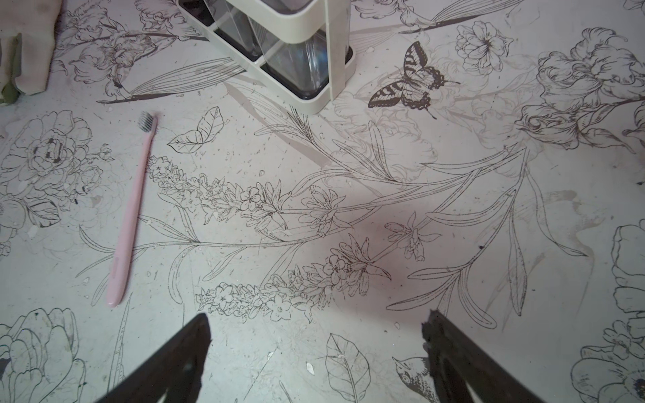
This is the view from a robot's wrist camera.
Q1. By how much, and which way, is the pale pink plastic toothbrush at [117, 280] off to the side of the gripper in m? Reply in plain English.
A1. The lateral move that lines the hand up with the pale pink plastic toothbrush at [117, 280] is 0.182 m left.

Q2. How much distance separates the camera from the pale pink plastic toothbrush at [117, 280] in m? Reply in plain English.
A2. By my estimate, the pale pink plastic toothbrush at [117, 280] is 0.205 m from the camera.

